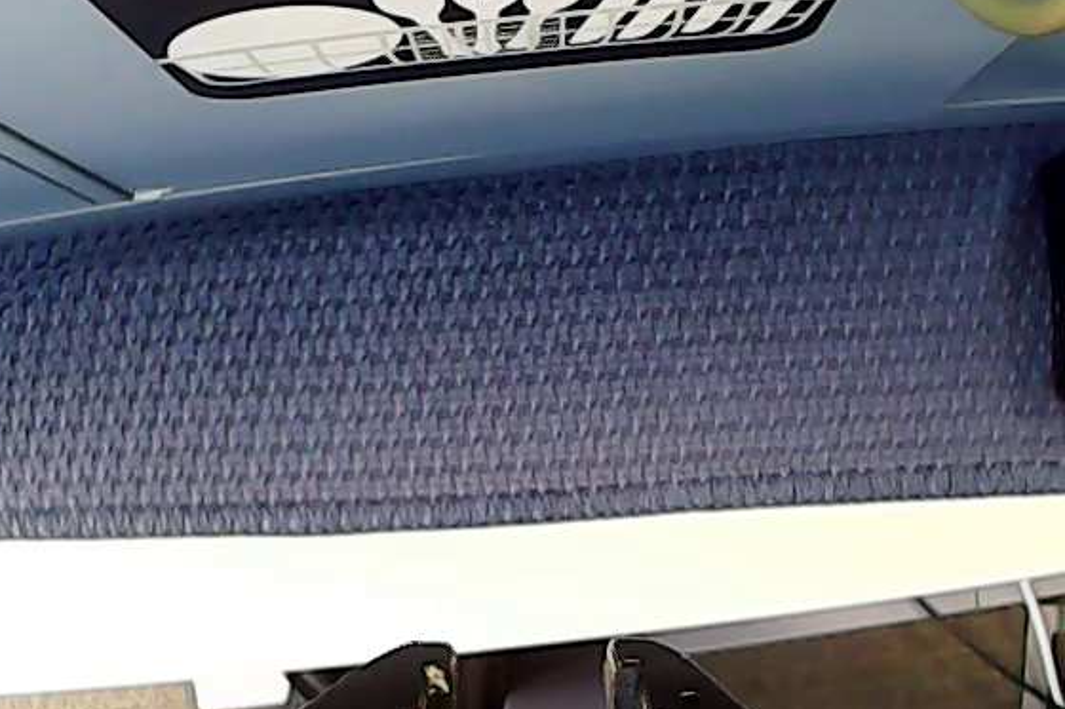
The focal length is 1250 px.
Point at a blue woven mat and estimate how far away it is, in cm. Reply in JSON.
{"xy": [459, 331], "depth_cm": 25.7}
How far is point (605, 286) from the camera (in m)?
0.255
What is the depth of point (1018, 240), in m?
0.251
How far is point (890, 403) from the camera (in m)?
0.256
